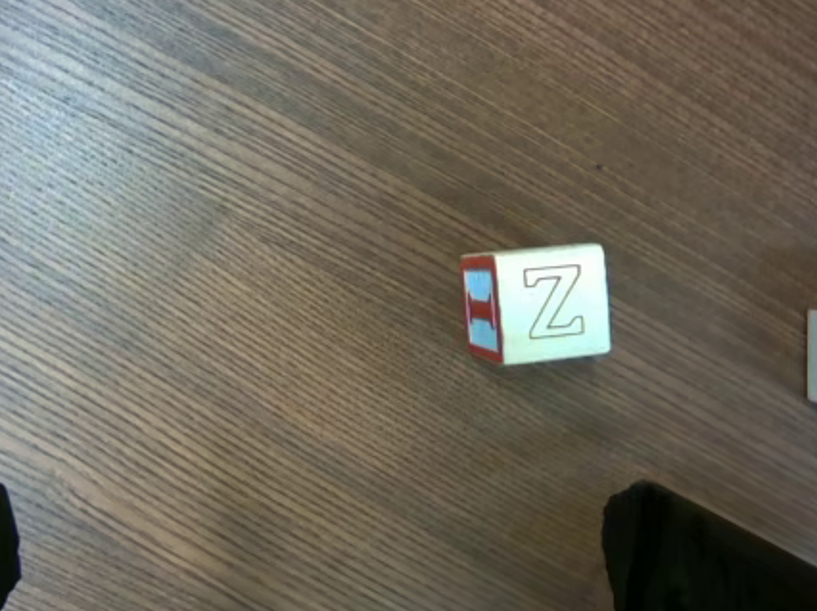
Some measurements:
width of the pale cube at column 536, row 288, in centimetres?
3.7 centimeters
Estimate depth: the pale cube at column 536, row 288. I need it in centimetres.
16.3 centimeters
